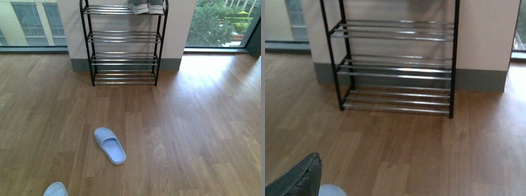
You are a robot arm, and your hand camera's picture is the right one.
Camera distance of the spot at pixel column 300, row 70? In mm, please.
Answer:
1472
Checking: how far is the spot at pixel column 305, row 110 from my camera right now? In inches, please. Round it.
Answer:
46
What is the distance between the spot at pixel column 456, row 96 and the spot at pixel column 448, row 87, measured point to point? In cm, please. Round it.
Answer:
7
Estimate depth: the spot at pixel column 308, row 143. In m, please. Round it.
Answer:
1.00
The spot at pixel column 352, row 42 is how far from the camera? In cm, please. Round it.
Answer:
122
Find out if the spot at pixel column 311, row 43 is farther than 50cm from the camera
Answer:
Yes.
